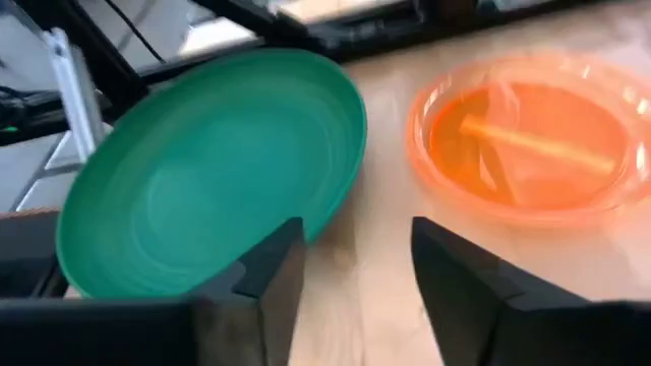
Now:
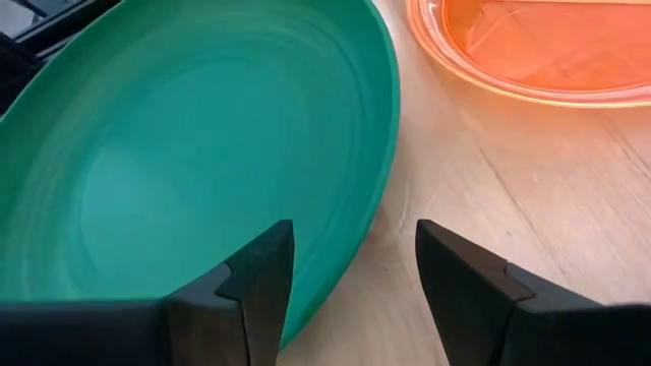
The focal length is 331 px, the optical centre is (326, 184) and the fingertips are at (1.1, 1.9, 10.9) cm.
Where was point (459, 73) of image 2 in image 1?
[426, 173]
